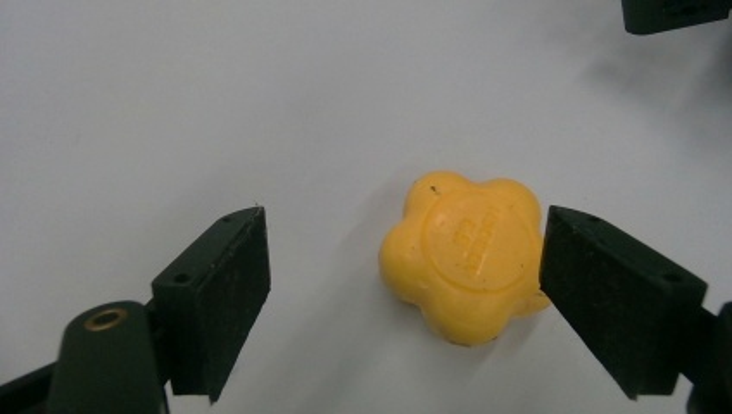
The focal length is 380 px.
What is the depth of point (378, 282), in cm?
15.9
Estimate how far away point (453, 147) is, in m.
0.187
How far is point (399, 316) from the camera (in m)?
0.153
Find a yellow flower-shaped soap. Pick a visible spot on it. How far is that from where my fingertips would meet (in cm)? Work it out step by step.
Where the fingertips would meet: at (398, 232), depth ≈ 11.4 cm
Yellow flower-shaped soap: at (461, 249), depth ≈ 12.9 cm
Forward = object depth - fingertip depth = 12.9 - 11.4 = 1.5 cm
Right of the fingertips ≈ 2.3 cm
Down from the fingertips ≈ 0.7 cm
Distance = √(forward² + right² + down²) = √(1.5² + 2.3² + 0.7²) = 2.8 cm
